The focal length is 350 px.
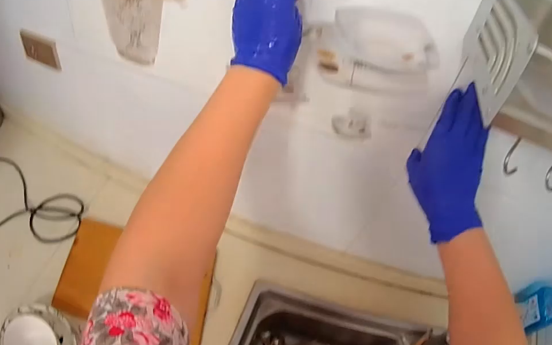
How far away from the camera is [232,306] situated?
2.308 ft

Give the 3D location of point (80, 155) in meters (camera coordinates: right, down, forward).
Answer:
(-0.519, -0.027, 0.842)

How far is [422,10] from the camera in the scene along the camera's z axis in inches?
13.02

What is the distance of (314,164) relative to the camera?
0.573m

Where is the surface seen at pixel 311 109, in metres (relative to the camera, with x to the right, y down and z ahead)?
(0.049, -0.087, 0.486)

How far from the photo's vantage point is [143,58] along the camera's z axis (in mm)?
509

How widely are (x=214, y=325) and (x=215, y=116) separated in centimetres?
52.1

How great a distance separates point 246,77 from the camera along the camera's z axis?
1.081 feet

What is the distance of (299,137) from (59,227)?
610mm

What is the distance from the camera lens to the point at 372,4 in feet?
1.125

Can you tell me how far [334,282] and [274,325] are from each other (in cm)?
22.3

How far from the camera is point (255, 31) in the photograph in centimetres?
33.3

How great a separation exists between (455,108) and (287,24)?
0.740ft

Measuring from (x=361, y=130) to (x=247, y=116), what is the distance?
0.717 feet

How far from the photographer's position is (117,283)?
0.264m

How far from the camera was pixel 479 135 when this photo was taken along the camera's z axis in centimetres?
37.0

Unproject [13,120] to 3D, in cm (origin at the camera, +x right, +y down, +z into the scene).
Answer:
(-78.2, -11.7, 83.3)
